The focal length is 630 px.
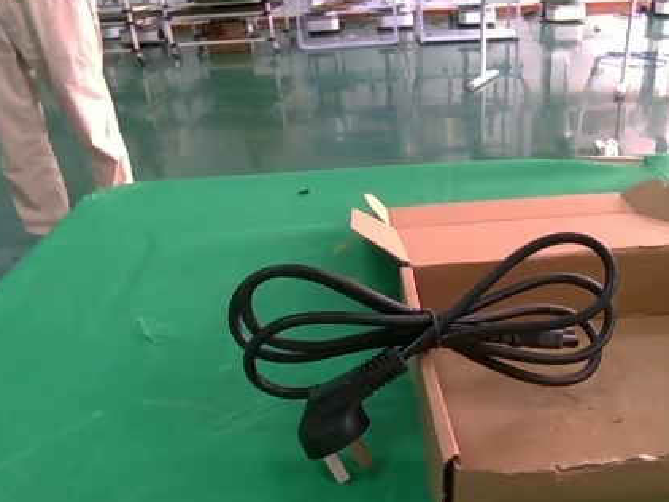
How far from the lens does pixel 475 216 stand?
1.779 feet

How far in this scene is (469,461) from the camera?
0.32 m

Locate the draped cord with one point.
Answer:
[429,323]

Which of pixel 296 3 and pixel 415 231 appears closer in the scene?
pixel 415 231

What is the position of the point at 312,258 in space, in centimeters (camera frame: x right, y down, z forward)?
(-1.9, 0.7, 57.0)

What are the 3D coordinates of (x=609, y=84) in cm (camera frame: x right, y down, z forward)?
(162.0, -98.1, 357.6)

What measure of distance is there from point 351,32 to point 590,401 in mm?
5158

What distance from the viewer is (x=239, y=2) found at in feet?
16.06

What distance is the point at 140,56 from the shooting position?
5026 mm

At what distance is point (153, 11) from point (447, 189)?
4.86 meters

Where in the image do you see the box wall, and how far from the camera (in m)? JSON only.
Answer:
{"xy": [437, 410], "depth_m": 0.286}

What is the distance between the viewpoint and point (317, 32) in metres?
5.20

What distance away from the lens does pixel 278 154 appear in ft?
9.66

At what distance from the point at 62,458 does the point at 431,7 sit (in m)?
5.08

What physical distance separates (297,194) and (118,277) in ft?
0.74

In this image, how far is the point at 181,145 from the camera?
317.1cm

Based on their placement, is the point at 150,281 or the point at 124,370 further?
the point at 150,281

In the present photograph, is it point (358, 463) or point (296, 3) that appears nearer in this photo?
point (358, 463)

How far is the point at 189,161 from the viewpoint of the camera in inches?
116.06
